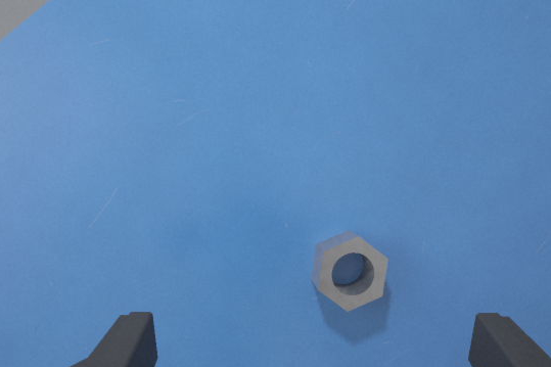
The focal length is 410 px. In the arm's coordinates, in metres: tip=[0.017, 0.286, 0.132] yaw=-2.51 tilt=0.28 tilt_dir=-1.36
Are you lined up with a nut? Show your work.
Nut: pixel (362, 284)
Spot straight below the gripper: (281, 263)
Gap right in the picture ≈ 0.039 m
Gap up in the picture ≈ -0.009 m
Picture right, in the arm's axes = (cos(yaw), sin(yaw)) = (cos(-2.51), sin(-2.51)) = (-0.807, -0.590)
Picture up, in the arm's axes = (-sin(yaw), cos(yaw)) = (0.590, -0.807)
Move = gap right × picture right + gap up × picture up = 0.039 × (-0.807, -0.590) + (-0.009) × (0.590, -0.807) = (-0.037, -0.016) m
New position = tip + move = (0.017, 0.286) + (-0.037, -0.016) = (-0.020, 0.270) m
Length of the move = √((-0.037)² + (-0.016)²) = 0.040 m
Lined up (within 0.02 m)? 0.040 ≥ 0.02, so no
